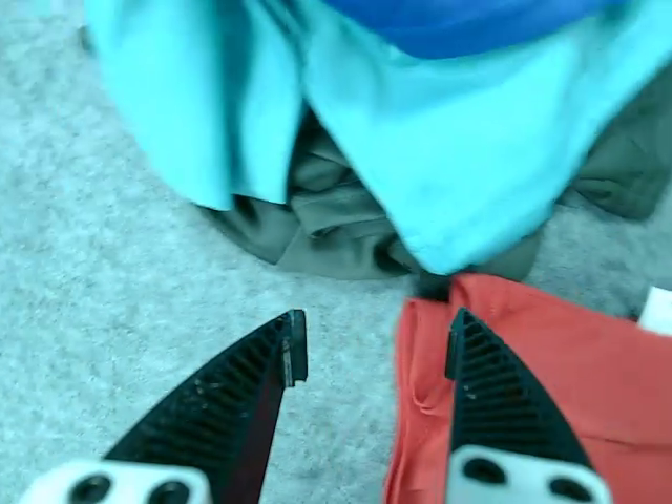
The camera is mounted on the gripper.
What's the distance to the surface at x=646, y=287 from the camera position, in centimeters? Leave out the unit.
18.6

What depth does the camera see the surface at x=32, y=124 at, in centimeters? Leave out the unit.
19.5

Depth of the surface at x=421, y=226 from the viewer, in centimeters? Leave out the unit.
14.7

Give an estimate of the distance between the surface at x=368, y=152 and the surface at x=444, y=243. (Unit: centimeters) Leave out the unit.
3.7

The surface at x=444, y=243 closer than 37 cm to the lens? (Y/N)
Y

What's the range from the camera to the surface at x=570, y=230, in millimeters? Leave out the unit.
186

